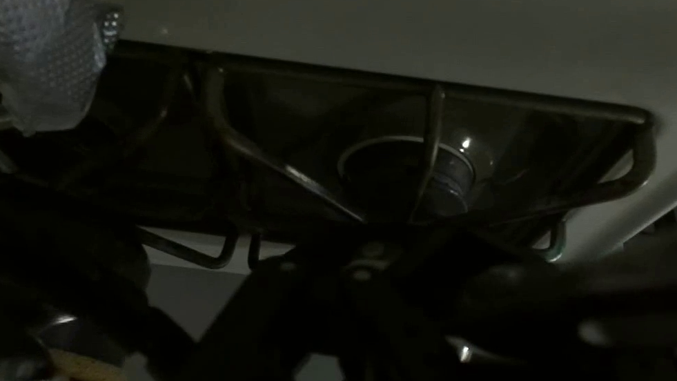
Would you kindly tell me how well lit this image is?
The image is very dim, with much of the lower part lost in deep shadow.
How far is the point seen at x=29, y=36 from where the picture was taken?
0.146 meters.
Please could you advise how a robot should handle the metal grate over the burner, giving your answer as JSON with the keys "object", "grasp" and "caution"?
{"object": "metal burner grate", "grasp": "close the gripper firmly around one of the exposed bars and lift slowly, keeping it level", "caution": "make sure the burner is off and the grate is cool before touching it, and avoid scraping the stove surface"}
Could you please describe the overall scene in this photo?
The photo shows a close view of a stove top with dark metal grates set over a recessed burner area, surrounded by a pale surface. Dark gripper parts fill much of the lower part of the view. A pale, textured item is partly visible in the upper left corner.
